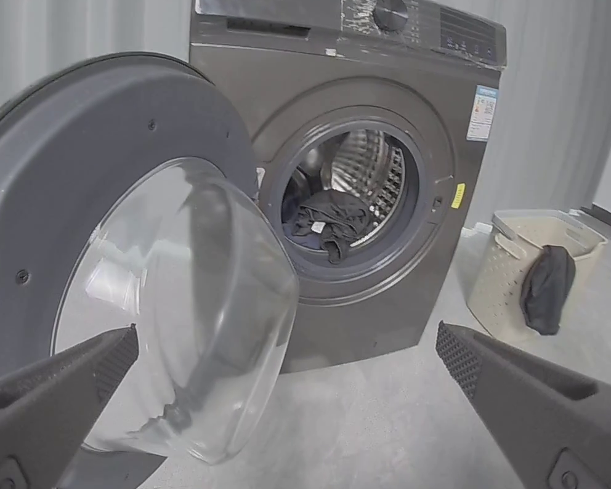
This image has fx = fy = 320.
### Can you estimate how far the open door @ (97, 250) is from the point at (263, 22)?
367 mm

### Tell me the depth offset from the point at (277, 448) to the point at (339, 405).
112 mm

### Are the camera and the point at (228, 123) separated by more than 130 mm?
Yes

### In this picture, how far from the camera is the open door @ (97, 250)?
174 mm

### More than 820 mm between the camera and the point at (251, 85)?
No

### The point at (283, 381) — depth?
783 mm

